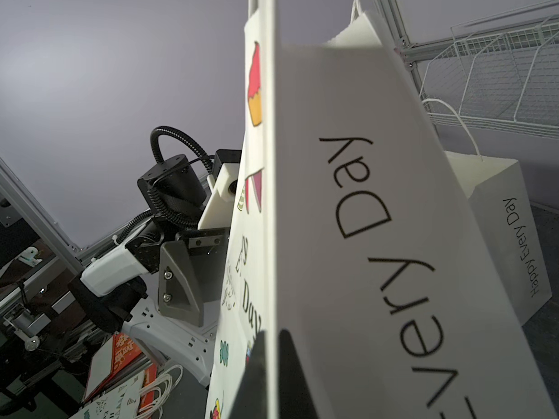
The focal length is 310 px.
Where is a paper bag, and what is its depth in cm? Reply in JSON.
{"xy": [489, 178], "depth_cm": 45.0}
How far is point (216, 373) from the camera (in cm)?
18.6
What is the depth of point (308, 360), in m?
0.091
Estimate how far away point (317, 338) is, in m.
0.094
